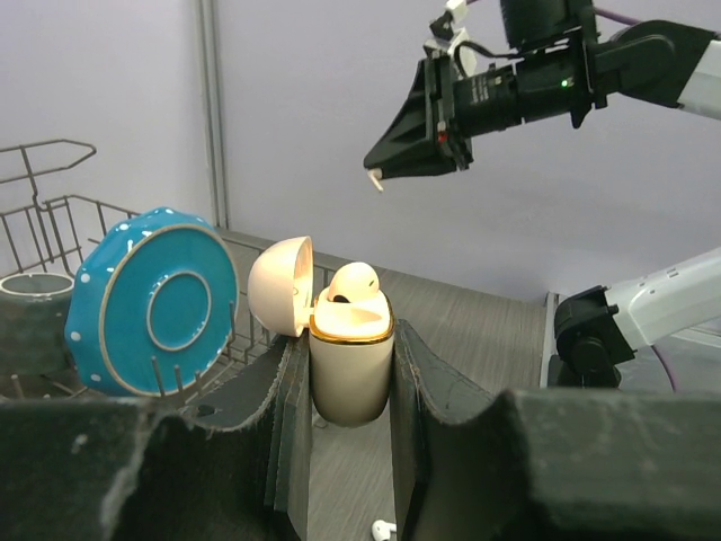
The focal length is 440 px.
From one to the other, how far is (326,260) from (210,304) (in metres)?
0.441

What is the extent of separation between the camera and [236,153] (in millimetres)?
949

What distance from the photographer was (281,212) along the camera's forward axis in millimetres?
959

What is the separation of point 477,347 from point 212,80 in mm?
723

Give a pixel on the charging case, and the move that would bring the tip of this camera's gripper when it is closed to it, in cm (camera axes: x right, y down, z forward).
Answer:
[352,372], offset (0.1, 0.7, -3.7)

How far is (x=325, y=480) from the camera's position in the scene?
0.430 m

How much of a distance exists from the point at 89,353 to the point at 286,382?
1.129 ft

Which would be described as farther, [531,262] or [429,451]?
[531,262]

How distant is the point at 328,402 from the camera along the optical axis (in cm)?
11.7

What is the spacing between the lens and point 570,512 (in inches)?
1.19

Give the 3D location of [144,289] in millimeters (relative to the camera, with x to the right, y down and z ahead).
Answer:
(-193, 14, 393)

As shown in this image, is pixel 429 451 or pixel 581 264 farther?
pixel 581 264

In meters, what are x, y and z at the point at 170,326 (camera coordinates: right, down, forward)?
(-0.185, 0.052, 0.427)

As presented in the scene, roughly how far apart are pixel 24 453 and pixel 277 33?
91.0cm

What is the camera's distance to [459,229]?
81.8 cm

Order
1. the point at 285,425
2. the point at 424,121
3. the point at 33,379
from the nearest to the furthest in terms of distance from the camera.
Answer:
the point at 285,425
the point at 424,121
the point at 33,379

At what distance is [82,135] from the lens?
0.684 m

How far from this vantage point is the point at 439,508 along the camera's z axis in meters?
0.061
